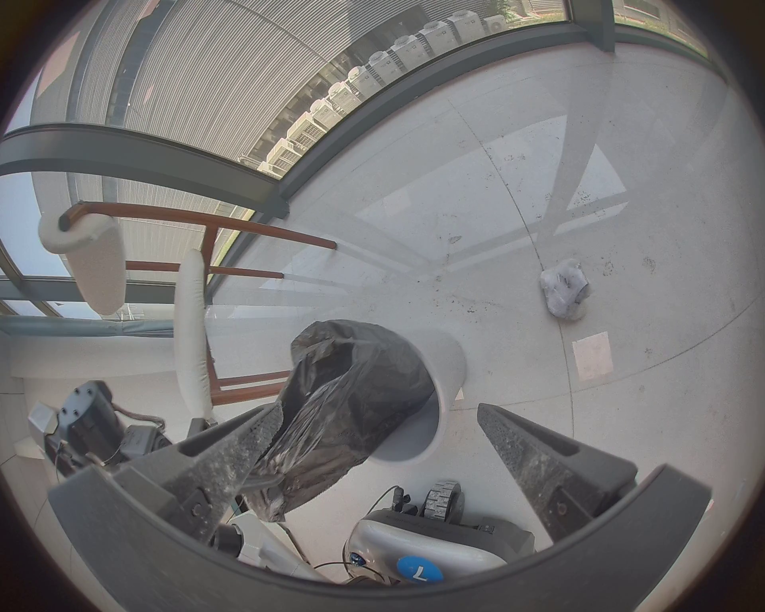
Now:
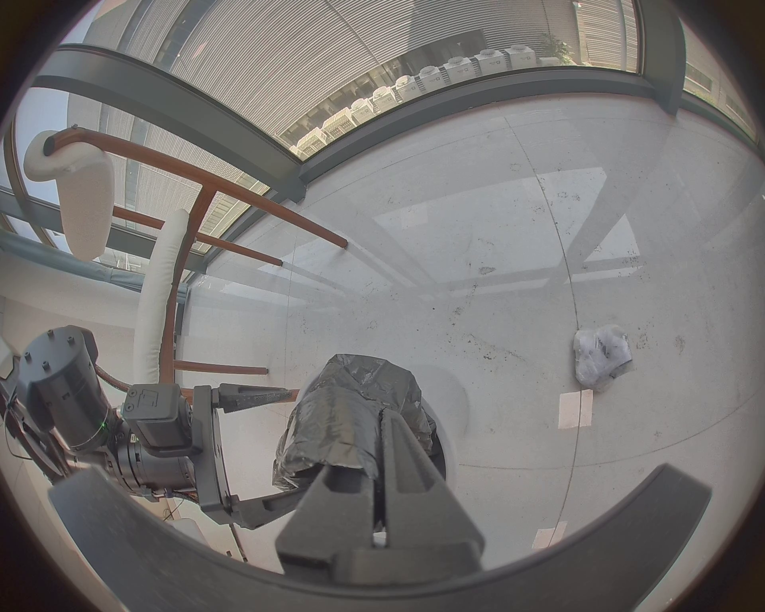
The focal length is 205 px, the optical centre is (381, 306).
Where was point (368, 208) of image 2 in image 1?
[347, 209]
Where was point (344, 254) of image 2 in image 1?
[335, 254]
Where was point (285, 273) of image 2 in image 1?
[288, 284]
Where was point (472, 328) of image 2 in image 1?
[453, 290]
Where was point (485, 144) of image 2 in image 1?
[434, 128]
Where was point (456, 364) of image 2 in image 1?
[447, 323]
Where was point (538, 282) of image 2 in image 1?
[500, 239]
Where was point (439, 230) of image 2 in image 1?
[410, 215]
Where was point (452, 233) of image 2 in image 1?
[420, 215]
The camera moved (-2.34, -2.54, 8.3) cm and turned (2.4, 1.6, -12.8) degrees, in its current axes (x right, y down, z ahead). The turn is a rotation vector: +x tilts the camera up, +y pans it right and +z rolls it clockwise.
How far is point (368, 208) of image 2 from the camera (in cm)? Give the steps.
Same point in image 1: (347, 209)
Lens distortion: small
Corrected for the turn = (347, 209) rotated by (-2.4, -1.6, 12.8) degrees = (363, 213)
Shift in x = 363 - 368 = -5 px, too small to triangulate
Depth by eye ~ 58.4 cm
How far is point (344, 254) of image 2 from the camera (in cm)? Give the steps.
Same point in image 1: (335, 254)
Lens distortion: small
Corrected for the turn = (335, 254) rotated by (-2.4, -1.6, 12.8) degrees = (341, 253)
Shift in x = 341 - 344 = -3 px, too small to triangulate
Depth by eye ~ 59.9 cm
